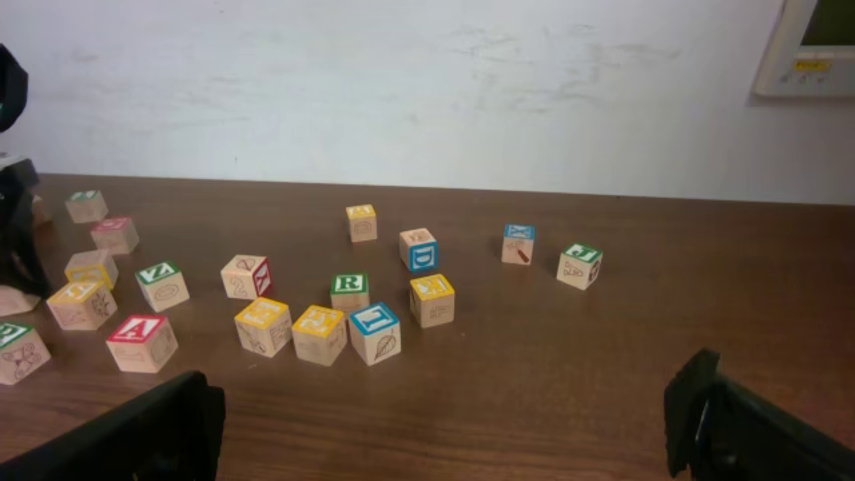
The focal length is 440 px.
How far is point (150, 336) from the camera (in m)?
0.320
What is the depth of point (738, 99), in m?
0.554
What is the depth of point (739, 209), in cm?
59.1
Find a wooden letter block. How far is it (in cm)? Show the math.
Pixel: (262, 321)
Endpoints: (263, 298), (263, 354)
Apparent span = 354 − 298 = 56 px
True span ≈ 4.4 cm
Distance from the camera = focal length × true span ÷ apparent span = 440 × 4.4 ÷ 56 = 34.6 cm
